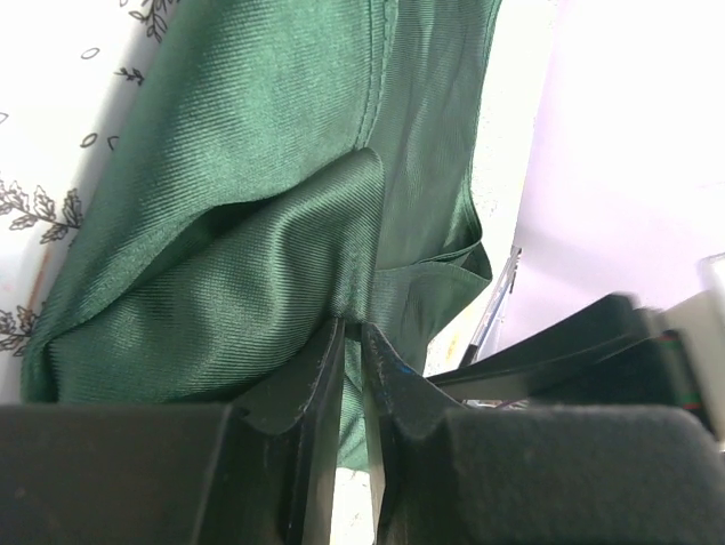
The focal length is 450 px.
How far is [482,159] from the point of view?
328 mm

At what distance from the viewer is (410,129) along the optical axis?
0.187 metres

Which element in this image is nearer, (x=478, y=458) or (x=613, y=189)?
(x=478, y=458)

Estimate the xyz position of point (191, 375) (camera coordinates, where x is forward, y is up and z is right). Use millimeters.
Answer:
(95, -22, -37)

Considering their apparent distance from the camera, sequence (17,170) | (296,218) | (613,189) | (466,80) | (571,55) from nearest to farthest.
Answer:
1. (17,170)
2. (296,218)
3. (466,80)
4. (571,55)
5. (613,189)

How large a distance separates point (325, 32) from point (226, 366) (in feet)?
0.263

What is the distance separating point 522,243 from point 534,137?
16.6cm

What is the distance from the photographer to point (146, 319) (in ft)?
0.292

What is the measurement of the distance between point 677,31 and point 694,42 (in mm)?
19

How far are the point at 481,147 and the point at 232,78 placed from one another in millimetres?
263

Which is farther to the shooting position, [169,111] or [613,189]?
[613,189]

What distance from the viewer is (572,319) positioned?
213 millimetres

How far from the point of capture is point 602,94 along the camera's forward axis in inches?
18.89

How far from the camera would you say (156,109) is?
77mm

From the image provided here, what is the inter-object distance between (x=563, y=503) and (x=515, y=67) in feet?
1.220

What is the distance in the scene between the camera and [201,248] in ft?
0.325

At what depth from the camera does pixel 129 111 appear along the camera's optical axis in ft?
0.256

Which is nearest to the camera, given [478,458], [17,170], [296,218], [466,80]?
[478,458]

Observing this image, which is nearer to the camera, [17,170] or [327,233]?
[17,170]

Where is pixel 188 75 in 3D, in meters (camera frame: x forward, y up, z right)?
(0.077, 0.034, -0.030)

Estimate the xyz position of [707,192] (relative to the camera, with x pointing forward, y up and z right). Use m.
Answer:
(0.491, 0.087, 0.377)

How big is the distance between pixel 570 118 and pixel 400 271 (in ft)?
1.365

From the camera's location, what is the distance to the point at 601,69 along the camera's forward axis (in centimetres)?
46.6
